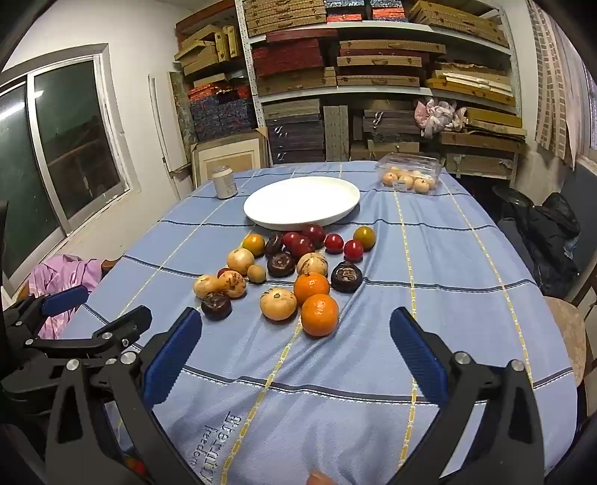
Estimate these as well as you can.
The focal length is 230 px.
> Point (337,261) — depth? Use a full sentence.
Point (337,261) lies at roughly 0.362 meters from the camera.
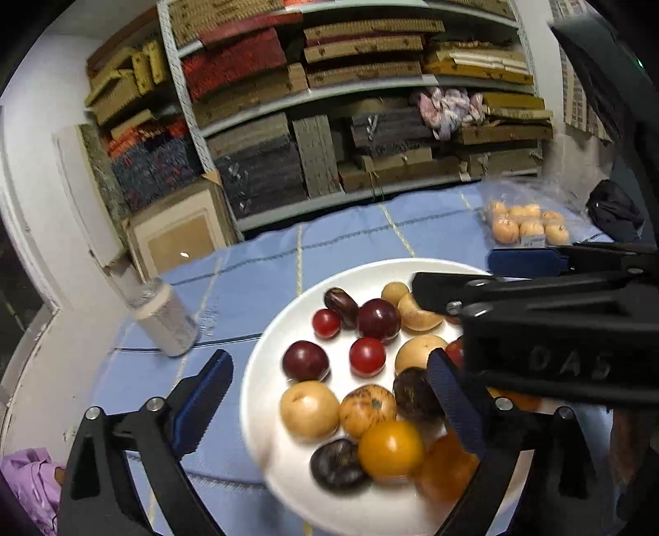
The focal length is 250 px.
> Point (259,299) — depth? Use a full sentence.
Point (259,299) lies at roughly 0.331 meters from the camera.
